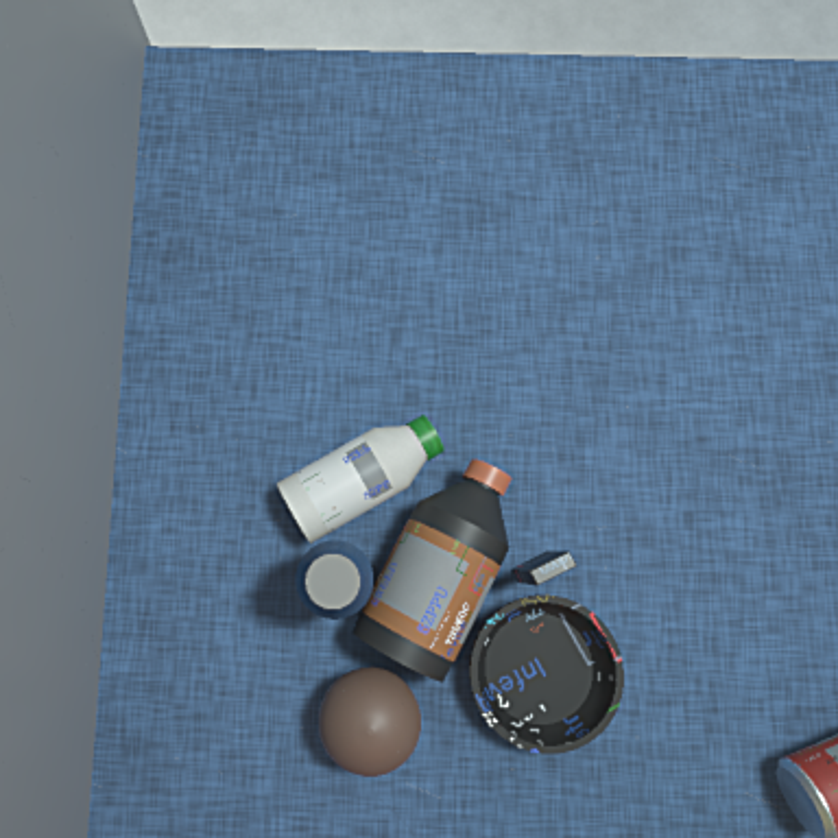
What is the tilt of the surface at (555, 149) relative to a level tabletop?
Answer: 0 deg.
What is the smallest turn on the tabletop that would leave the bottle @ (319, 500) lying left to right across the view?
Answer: 31 deg.
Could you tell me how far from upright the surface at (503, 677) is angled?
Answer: 90 deg.
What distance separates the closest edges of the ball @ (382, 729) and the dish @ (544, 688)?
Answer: 0.037 m.
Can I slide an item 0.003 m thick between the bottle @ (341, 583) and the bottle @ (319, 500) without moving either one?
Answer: Yep.
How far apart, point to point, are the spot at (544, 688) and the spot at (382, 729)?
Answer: 0.128 m.
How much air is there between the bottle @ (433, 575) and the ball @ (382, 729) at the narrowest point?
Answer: 0.011 m.
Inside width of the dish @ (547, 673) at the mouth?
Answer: 0.091 m.
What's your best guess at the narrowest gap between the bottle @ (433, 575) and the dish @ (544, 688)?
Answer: 0.008 m.
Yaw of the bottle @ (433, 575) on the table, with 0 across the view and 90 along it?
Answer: 63 deg.
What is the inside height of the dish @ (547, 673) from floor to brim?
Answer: 0.024 m.
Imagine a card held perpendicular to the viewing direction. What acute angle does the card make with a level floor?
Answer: 10 deg.
